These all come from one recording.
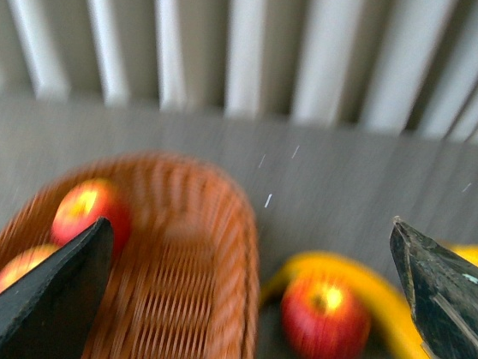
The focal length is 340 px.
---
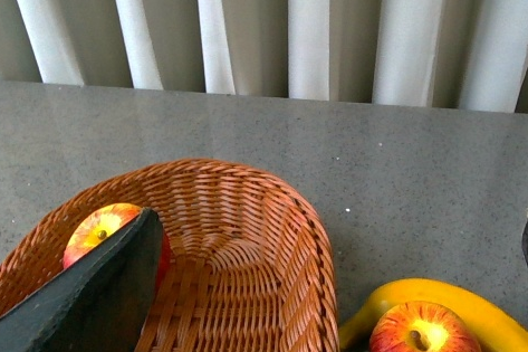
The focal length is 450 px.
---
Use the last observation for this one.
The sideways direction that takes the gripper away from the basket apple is left.
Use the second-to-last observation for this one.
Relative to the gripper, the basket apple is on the right.
